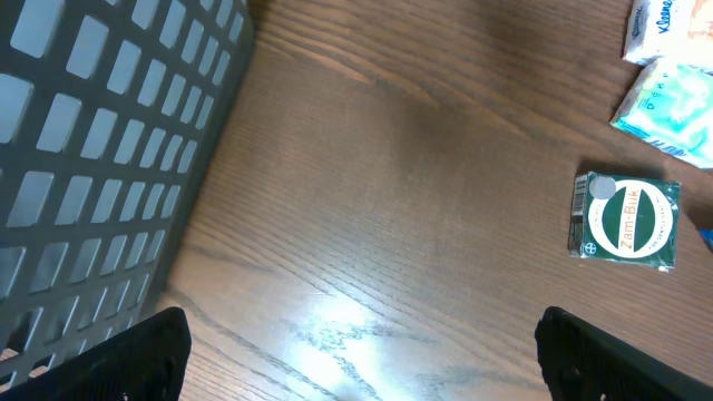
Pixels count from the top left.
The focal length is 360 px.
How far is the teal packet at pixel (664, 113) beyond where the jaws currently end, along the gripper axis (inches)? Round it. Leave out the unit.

7

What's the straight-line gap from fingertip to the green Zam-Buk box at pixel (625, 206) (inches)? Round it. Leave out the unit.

10

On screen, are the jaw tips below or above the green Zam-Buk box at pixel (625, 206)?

below

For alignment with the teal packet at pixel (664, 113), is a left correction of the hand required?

no

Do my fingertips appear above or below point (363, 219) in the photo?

below

